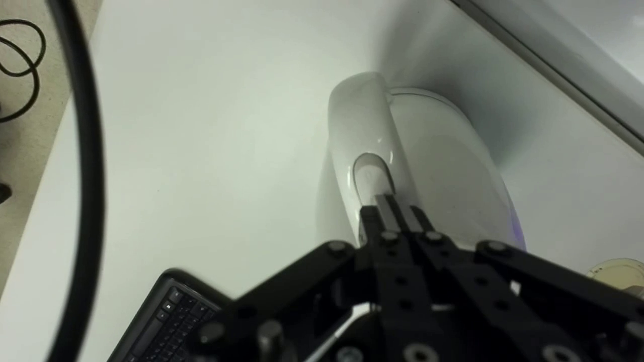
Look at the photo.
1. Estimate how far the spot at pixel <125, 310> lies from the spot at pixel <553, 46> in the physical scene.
Somewhere around 26.1 in.
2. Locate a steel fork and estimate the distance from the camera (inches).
I can't find the steel fork in this picture.
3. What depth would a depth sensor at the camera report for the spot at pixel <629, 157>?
14.4 in or so.
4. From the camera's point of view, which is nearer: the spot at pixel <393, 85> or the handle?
That's the handle.
